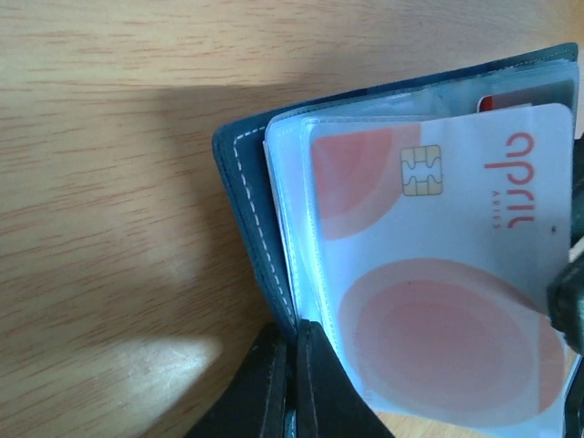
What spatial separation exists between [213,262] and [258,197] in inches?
0.91

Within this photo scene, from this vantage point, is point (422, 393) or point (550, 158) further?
point (422, 393)

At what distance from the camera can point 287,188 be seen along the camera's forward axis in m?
0.080

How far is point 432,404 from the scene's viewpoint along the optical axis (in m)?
0.093

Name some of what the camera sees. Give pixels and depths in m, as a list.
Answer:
- wallet (242, 196): 0.074 m
- card (438, 274): 0.082 m
- table (109, 182): 0.073 m

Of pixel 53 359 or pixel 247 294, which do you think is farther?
pixel 247 294

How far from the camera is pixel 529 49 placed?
24.3 cm

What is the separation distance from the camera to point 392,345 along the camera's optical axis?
0.092m

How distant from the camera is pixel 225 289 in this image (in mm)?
91

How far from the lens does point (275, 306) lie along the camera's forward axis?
0.273 ft

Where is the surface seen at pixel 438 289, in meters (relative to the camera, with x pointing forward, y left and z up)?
(0.083, -0.035, -0.017)

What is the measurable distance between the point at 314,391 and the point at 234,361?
39 mm

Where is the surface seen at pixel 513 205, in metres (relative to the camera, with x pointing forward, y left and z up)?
(0.070, -0.044, 0.002)

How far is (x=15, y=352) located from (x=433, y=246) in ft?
0.279

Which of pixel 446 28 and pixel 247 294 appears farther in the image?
pixel 446 28

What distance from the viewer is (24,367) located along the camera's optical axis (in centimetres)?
6.4

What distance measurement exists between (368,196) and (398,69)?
81mm

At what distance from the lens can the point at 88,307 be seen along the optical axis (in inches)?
2.78
